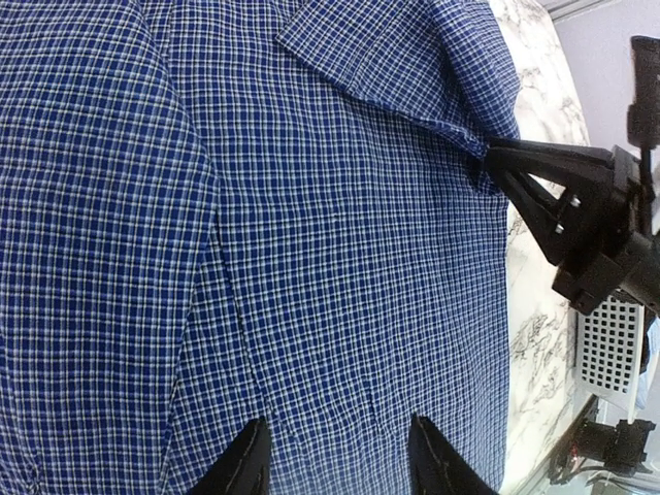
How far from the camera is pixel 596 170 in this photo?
0.513 ft

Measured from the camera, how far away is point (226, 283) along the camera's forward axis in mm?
164

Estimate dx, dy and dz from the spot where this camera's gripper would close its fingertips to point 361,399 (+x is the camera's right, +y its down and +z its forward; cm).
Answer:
(1.5, 3.7, 11.0)

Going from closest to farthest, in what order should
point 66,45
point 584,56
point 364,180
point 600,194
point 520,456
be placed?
point 66,45
point 600,194
point 364,180
point 520,456
point 584,56

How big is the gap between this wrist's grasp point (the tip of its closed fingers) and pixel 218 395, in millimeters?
90

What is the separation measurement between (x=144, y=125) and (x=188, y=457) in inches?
6.29

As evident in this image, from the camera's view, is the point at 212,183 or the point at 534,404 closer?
the point at 212,183

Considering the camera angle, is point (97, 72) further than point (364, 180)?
No

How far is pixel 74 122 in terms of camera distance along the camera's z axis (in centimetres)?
11.3

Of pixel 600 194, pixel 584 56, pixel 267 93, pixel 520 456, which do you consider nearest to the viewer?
pixel 600 194

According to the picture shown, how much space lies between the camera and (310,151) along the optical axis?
19.0 centimetres

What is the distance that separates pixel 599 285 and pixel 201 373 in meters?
0.209

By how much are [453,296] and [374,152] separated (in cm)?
11.9

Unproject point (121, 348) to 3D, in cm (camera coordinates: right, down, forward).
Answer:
(-9.5, 4.1, 13.0)

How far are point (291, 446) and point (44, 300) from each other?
0.148 metres

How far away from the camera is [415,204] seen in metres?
0.230

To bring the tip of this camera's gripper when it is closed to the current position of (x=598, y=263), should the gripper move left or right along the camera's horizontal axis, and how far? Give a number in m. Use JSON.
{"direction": "right", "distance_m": 0.133}

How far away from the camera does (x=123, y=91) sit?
0.121 m

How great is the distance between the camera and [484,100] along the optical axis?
0.658ft

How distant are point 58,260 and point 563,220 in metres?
0.251

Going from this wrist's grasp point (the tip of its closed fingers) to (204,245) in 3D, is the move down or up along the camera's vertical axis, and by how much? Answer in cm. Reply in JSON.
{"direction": "up", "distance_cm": 5.7}

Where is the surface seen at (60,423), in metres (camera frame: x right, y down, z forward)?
(-0.122, 0.074, 0.107)

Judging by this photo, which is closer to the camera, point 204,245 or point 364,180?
point 204,245

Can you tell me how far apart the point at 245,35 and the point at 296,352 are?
0.597 feet

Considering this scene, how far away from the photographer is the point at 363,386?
0.204 metres

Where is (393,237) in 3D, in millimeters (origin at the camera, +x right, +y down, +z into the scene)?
(36, -11, 219)

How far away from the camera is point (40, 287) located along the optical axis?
0.357 ft
